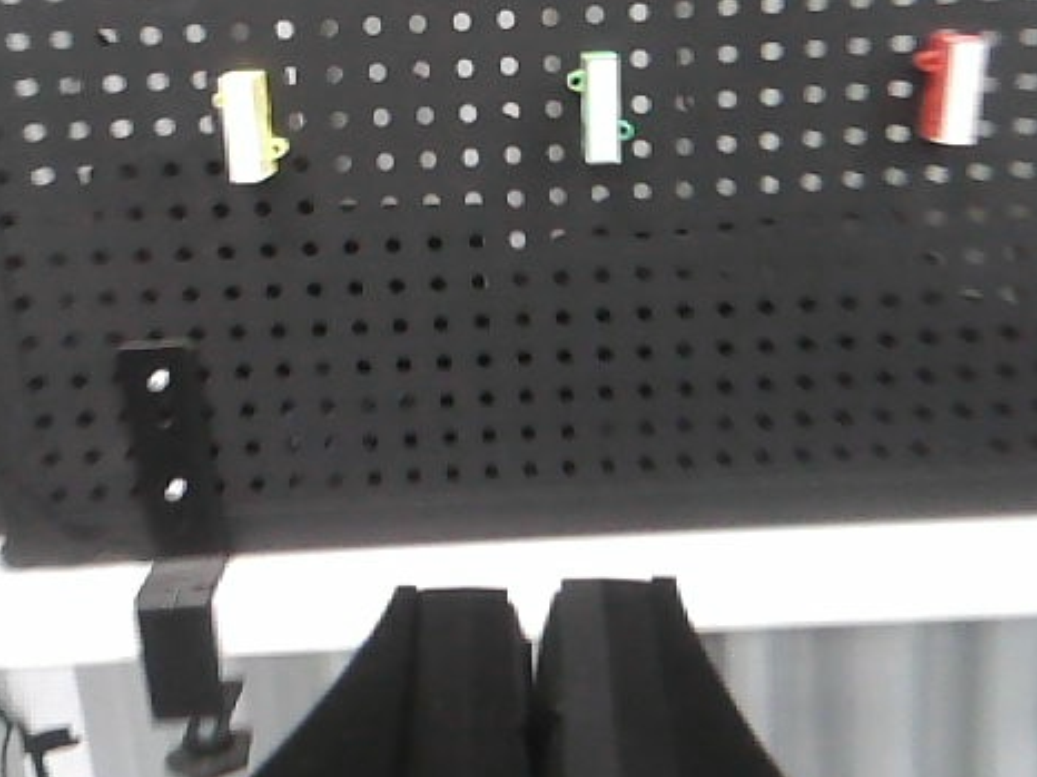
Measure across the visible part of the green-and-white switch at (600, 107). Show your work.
True size ≈ 4.1 cm
Endpoints: (591, 51), (609, 163)
Size in the image = √((609 − 591)² + (163 − 51)²) = 113 px
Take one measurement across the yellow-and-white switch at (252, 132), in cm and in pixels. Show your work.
True size ≈ 3.9 cm
Endpoints: (242, 69), (260, 181)
Size in the image = √((260 − 242)² + (181 − 69)²) = 113 px
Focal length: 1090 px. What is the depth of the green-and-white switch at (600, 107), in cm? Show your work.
Distance = focal length × true size / size in the image = 1090 × 4.1 / 113 = 39.5 cm
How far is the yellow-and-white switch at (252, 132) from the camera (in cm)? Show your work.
Distance = focal length × true size / size in the image = 1090 × 3.9 / 113 = 37.6 cm
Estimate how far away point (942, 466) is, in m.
0.453
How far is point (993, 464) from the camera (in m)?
0.453
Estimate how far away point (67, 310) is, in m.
0.424
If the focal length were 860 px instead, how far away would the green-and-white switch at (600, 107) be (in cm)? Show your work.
Distance = focal length × true size / size in the image = 860 × 4.1 / 113 = 31.2 cm
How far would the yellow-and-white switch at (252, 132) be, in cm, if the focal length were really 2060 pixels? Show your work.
Distance = focal length × true size / size in the image = 2060 × 3.9 / 113 = 71.1 cm
